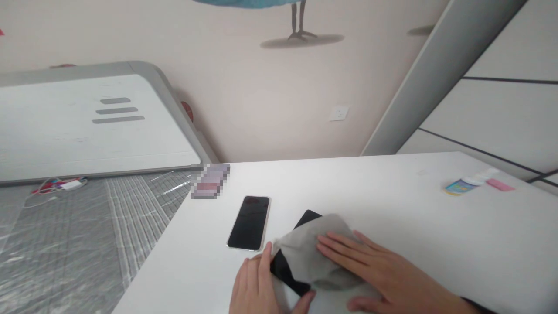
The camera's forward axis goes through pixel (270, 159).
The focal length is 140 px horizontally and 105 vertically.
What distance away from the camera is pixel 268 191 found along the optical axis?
1.346 ft

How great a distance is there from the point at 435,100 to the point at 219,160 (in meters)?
1.103

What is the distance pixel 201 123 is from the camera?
0.751 metres

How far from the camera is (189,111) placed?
0.671 m

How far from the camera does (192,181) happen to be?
1.407 feet

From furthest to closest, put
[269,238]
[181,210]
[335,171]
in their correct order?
[335,171]
[181,210]
[269,238]

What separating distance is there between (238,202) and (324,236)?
0.218 metres

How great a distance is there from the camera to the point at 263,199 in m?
0.363

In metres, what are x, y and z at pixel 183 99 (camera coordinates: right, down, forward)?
(-0.407, -0.372, 0.648)

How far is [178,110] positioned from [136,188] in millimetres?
583

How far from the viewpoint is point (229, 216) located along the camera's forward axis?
0.331 metres

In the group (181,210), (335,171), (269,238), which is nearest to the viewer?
(269,238)

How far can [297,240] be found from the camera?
27.2 centimetres

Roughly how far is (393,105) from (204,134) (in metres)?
0.994

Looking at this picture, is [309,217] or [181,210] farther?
[181,210]

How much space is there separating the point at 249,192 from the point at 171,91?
1.824 feet

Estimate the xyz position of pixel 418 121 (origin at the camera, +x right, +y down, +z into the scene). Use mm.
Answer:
(674, -225, 628)

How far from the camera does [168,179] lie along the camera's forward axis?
742 millimetres

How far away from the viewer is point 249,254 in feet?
0.869

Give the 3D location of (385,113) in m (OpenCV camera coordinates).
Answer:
(0.609, -0.319, 0.731)

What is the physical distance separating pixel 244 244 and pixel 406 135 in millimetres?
923
